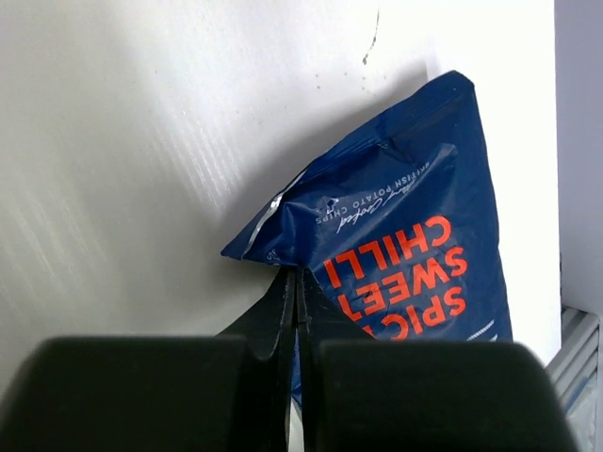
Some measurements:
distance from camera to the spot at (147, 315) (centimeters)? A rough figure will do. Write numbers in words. Twelve centimetres.
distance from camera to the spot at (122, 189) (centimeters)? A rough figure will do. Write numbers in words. Eleven centimetres.
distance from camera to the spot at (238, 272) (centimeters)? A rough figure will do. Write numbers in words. Fourteen centimetres.
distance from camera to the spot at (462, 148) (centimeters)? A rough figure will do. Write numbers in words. Fifteen centimetres.
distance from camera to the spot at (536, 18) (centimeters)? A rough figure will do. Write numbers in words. Twenty-three centimetres.
